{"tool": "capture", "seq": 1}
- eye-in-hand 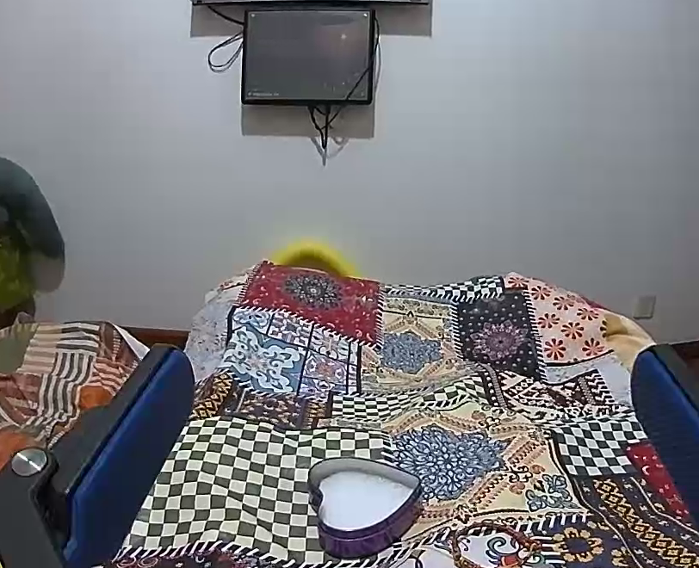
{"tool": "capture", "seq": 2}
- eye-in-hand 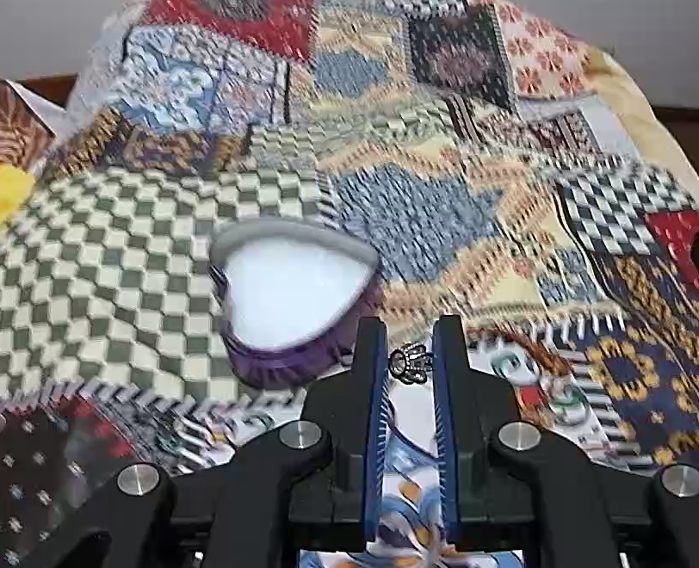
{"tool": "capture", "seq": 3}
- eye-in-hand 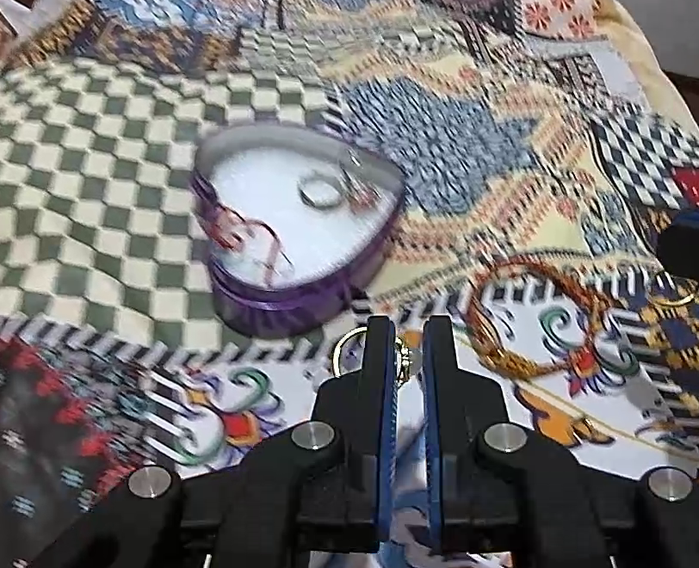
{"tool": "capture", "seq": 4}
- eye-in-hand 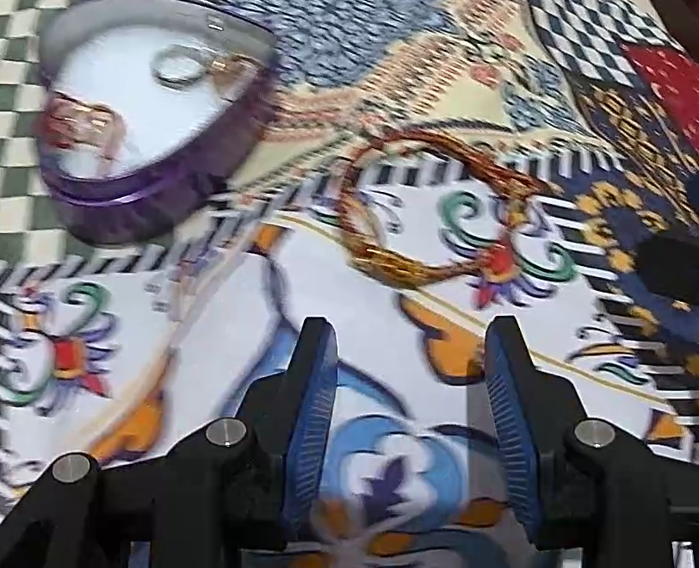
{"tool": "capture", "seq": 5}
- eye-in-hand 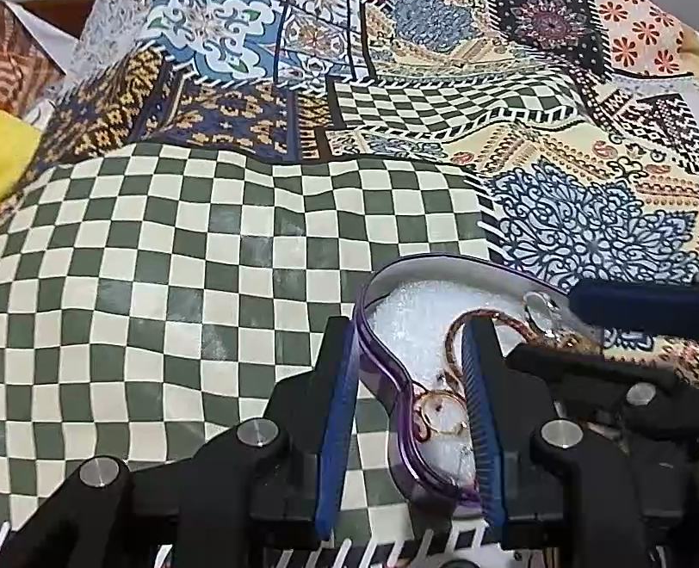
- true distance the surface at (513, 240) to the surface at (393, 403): 0.4 feet
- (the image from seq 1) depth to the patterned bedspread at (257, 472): 1.6 feet
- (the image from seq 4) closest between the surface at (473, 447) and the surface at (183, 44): the surface at (473, 447)
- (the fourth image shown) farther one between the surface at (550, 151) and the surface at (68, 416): the surface at (550, 151)
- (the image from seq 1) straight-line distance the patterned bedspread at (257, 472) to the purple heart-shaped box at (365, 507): 0.4 feet
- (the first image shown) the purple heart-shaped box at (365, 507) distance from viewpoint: 1.4 feet
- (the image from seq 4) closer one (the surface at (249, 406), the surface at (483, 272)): the surface at (249, 406)
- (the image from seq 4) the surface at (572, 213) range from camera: 0.6 feet
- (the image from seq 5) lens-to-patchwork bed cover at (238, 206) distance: 0.8 feet
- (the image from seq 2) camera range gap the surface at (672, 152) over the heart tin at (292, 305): 0.9 feet
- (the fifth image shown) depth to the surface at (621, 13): 1.8 feet
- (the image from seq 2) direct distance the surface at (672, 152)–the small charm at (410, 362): 1.8 feet
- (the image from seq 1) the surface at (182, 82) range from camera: 5.0 feet
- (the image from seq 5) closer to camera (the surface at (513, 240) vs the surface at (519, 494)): the surface at (519, 494)
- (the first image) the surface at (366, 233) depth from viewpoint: 5.5 feet
